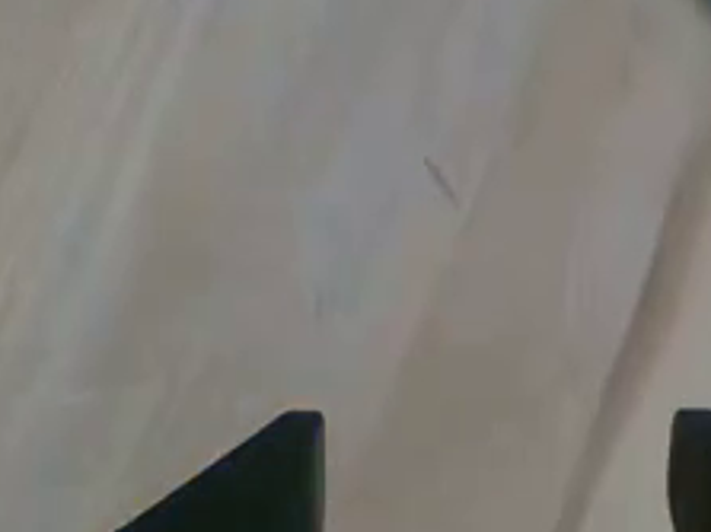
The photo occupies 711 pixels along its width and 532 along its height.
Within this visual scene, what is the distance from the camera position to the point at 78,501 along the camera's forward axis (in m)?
0.203

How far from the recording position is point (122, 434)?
8.15 inches

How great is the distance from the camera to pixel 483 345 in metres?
0.229

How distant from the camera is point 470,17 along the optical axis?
236mm

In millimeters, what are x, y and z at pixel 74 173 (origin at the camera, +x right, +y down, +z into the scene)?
(-56, -19, 210)

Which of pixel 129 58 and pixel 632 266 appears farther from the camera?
pixel 632 266

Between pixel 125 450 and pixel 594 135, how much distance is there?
5.00 inches

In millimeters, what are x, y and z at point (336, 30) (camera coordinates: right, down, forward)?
(-4, -52, 227)

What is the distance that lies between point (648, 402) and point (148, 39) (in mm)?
138

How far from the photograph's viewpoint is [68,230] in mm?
208

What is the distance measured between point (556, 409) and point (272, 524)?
0.526 ft

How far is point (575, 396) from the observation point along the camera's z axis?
0.234 meters

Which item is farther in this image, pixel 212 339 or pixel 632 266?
pixel 632 266

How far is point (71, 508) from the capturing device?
203 mm

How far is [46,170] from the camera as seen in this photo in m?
0.208

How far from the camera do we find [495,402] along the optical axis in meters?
0.228

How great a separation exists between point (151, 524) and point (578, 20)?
19.5 centimetres

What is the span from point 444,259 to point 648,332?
53 mm

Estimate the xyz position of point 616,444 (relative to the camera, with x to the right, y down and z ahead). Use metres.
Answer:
(0.060, 0.041, 0.235)

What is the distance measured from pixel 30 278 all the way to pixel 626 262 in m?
0.132
